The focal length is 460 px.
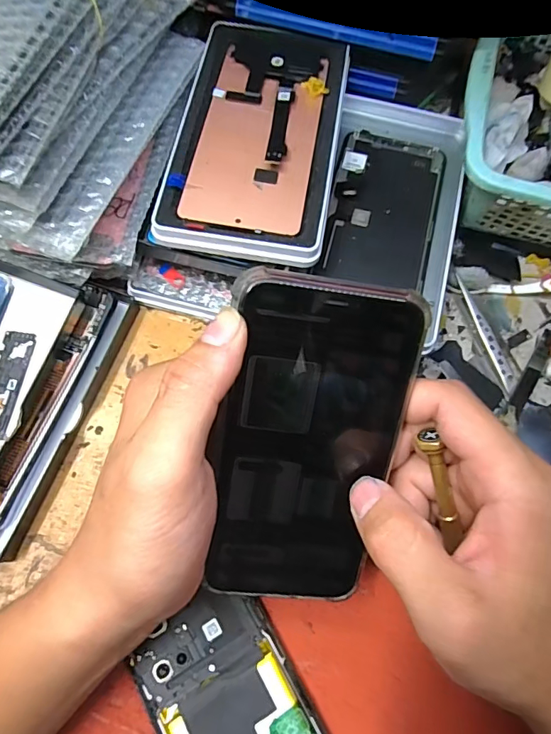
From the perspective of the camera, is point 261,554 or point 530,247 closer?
point 261,554

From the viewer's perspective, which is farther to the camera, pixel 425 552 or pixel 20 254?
pixel 20 254

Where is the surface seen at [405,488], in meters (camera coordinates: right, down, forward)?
(0.061, 0.057, 0.217)

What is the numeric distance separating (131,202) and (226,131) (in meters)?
0.075

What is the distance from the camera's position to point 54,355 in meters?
0.286

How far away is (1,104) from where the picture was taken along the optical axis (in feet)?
0.678

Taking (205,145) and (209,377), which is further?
(205,145)

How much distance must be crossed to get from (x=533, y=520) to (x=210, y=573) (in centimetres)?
13.7

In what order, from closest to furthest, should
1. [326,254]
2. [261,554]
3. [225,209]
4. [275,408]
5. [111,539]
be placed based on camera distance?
[111,539] < [275,408] < [261,554] < [225,209] < [326,254]

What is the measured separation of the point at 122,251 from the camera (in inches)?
11.10

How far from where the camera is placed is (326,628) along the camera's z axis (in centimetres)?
25.4

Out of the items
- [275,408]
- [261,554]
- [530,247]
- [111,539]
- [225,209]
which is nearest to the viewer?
[111,539]

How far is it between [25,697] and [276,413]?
0.139 m

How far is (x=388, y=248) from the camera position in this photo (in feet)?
1.003

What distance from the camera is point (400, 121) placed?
0.335 meters

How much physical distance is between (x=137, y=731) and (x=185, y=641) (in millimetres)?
48

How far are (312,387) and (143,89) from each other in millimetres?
238

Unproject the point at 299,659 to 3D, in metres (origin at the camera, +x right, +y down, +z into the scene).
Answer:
(0.013, 0.158, 0.249)

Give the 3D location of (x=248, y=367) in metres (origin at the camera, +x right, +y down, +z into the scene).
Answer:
(-0.010, 0.000, 0.181)

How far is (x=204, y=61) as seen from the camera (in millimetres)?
307

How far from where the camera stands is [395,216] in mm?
312

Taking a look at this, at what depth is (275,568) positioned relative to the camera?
0.710 feet

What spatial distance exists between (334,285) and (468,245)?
0.706 ft
